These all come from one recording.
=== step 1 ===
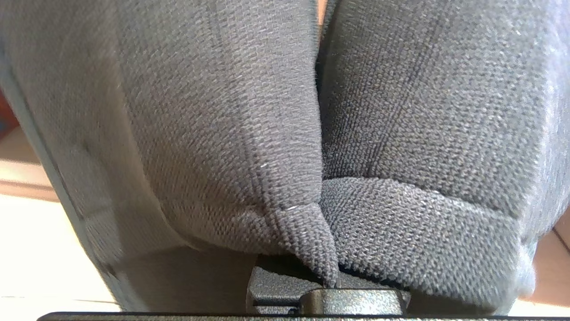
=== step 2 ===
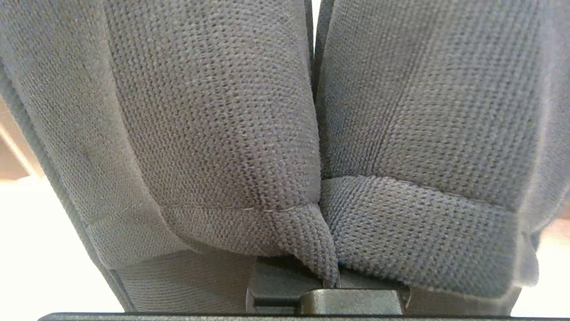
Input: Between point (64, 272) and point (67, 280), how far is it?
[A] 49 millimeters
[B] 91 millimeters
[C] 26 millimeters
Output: C
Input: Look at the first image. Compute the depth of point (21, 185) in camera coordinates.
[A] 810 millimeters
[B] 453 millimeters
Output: A
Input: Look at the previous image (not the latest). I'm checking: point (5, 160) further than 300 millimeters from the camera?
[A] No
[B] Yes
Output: B
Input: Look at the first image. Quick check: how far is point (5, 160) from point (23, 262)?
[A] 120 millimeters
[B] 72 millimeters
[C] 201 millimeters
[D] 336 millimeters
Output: D
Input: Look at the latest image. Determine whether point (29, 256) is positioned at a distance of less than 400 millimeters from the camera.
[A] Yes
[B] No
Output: B
